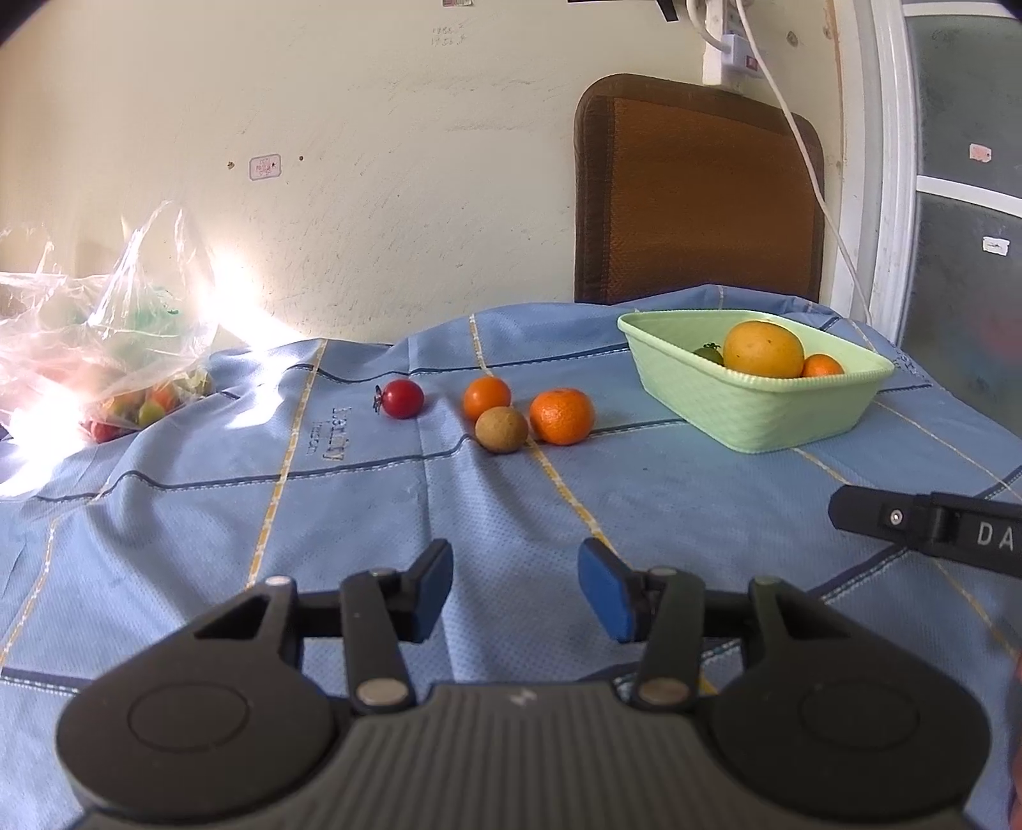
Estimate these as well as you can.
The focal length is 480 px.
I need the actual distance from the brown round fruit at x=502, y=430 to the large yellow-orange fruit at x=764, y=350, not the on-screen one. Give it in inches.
7.5 in
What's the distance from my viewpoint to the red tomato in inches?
12.1 in
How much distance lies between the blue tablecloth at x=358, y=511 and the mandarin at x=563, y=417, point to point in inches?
4.8 in
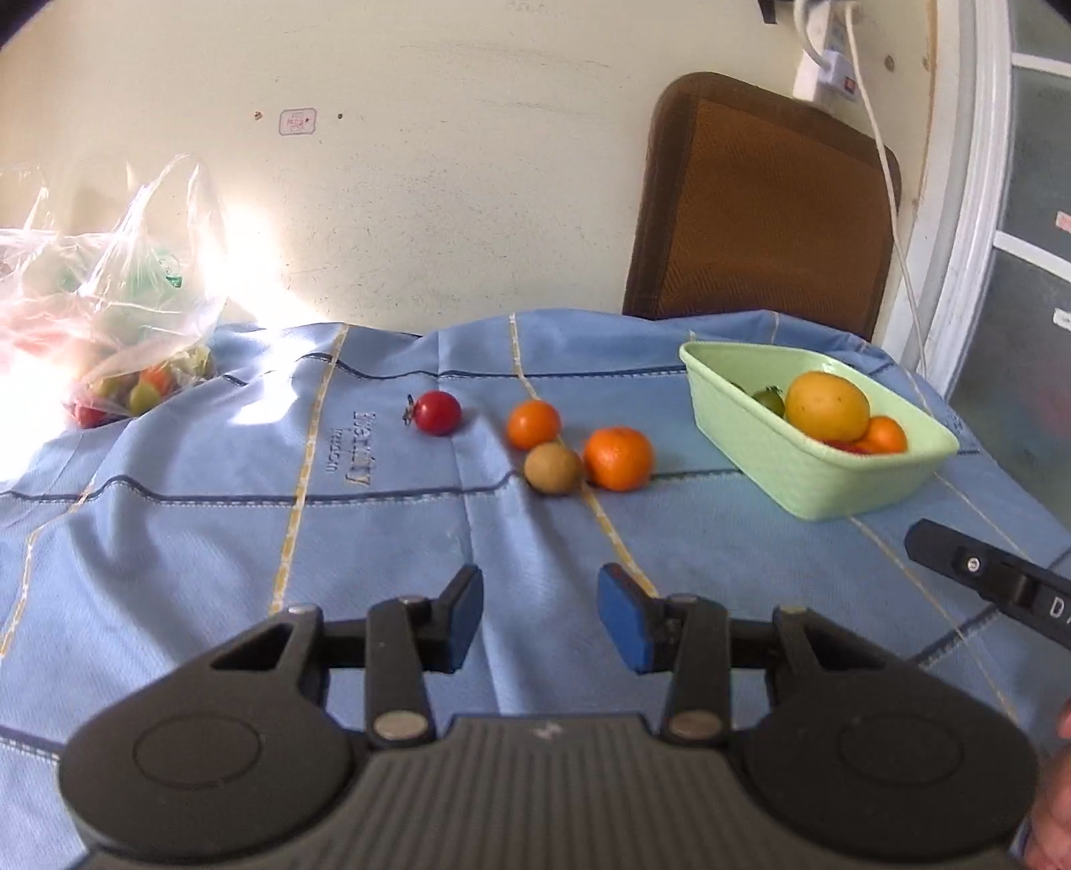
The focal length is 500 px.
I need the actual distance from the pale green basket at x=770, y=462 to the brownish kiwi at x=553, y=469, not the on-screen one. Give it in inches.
4.9 in
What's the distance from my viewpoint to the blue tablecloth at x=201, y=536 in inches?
7.5 in
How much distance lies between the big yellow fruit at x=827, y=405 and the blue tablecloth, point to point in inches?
14.3 in
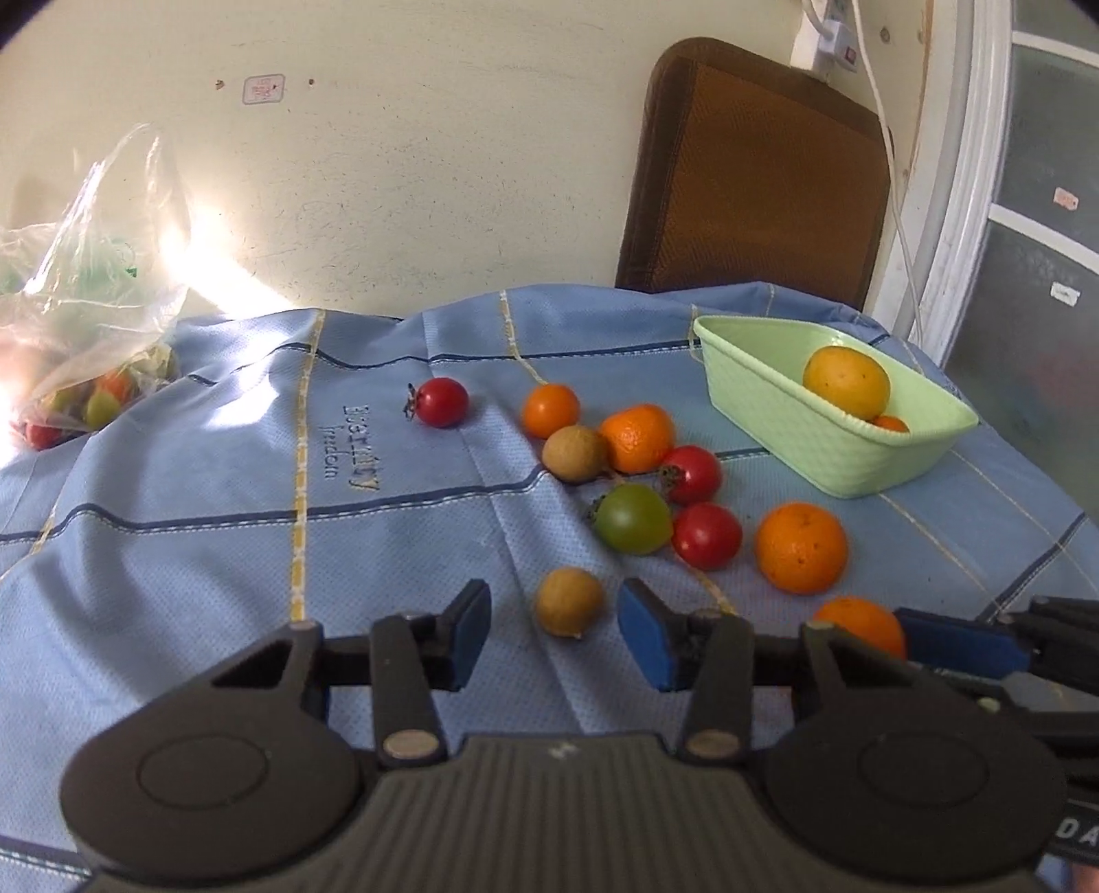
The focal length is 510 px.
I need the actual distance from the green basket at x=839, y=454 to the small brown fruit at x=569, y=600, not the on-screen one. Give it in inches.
6.6 in
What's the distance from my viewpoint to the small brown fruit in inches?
6.3 in
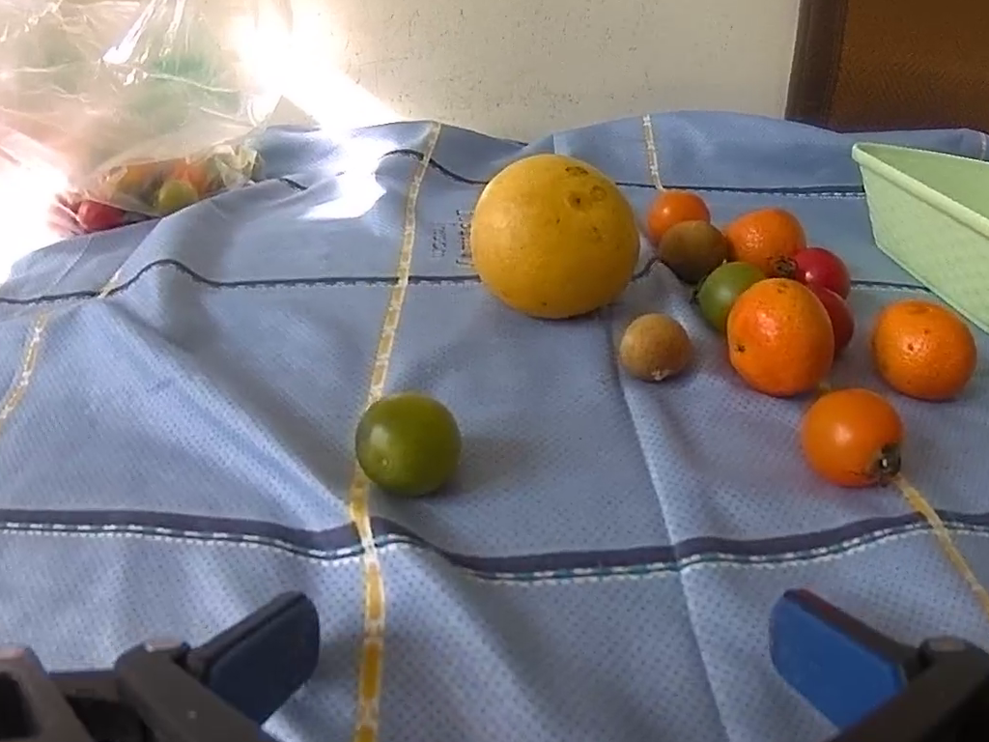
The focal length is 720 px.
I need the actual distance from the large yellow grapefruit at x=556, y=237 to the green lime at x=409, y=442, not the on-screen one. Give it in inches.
4.0 in
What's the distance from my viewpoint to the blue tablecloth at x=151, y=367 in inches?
8.4 in
